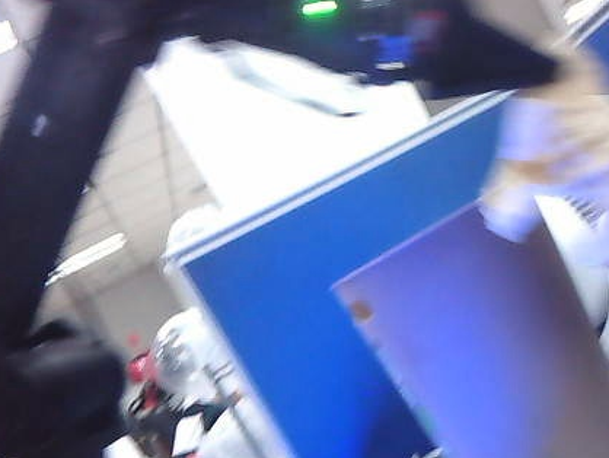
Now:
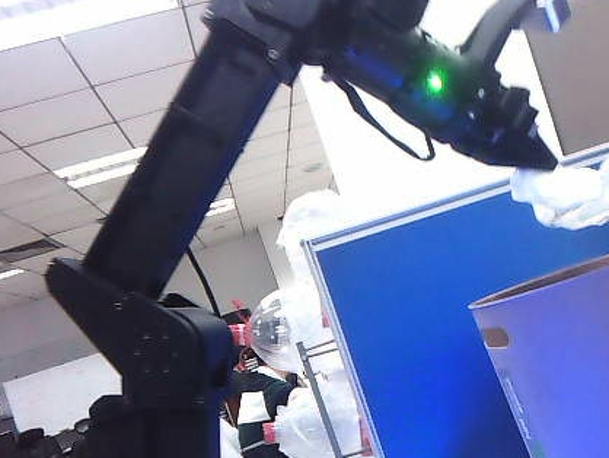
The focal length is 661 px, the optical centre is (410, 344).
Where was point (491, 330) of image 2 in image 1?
[355, 304]
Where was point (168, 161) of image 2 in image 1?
moved
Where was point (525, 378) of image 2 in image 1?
[394, 346]
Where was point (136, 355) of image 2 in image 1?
moved
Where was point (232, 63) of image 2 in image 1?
moved
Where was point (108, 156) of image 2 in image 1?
out of view
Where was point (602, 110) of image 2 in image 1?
hidden
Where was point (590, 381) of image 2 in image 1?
[454, 335]
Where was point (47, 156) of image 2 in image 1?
out of view
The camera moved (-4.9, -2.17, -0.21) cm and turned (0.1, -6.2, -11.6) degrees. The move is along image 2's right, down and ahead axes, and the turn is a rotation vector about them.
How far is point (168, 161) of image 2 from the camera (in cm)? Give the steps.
Same point in image 1: it moved, so can't triangulate
Depth ≈ 45.2 cm
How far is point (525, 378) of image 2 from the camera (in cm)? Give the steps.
Same point in image 1: (394, 346)
Lens distortion: small
Without the rotation = (394, 346) rotated by (-0.1, 6.2, 11.6) degrees = (465, 351)
Disparity in x = 465 − 525 = -60 px
Pixels from centre = 465 − 410 = 55 px
Depth = (focal length × move right − pixels from centre × move ahead) / disparity = (661 × (-4.9) − 55 × (-0.21)) / (-60) = (-3238.9 − (-11.55)) / (-60) = -3227.35 / (-60) = 53.8 cm
